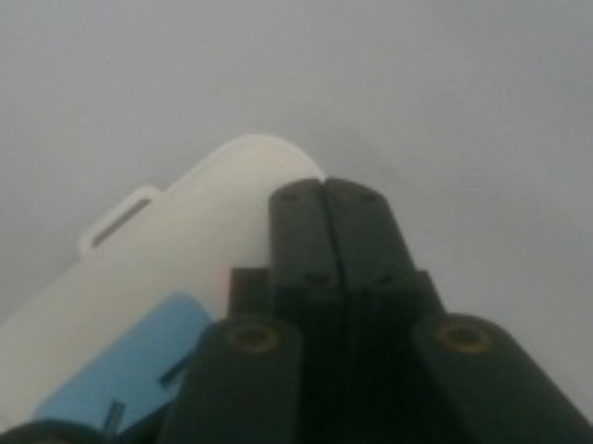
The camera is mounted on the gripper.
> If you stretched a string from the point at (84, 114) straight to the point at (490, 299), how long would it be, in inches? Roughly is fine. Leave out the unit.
4
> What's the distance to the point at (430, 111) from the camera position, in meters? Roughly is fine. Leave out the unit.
0.15
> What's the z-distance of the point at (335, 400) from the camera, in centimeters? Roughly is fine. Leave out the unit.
8
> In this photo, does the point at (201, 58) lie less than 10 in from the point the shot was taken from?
yes
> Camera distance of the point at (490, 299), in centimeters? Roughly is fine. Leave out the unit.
14
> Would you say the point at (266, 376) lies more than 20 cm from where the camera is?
no
